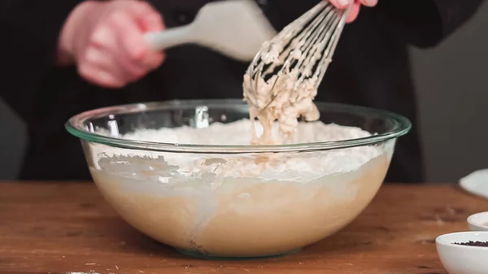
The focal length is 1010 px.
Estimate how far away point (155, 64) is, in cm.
109.0
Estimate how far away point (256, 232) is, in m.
0.73
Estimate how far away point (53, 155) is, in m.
1.15
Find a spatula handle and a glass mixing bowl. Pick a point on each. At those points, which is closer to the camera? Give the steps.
Spatula handle: pixel (168, 37), depth ≈ 99.7 cm
Glass mixing bowl: pixel (229, 195), depth ≈ 72.4 cm
Compare the depths: 72.4 < 99.7
Closer: glass mixing bowl
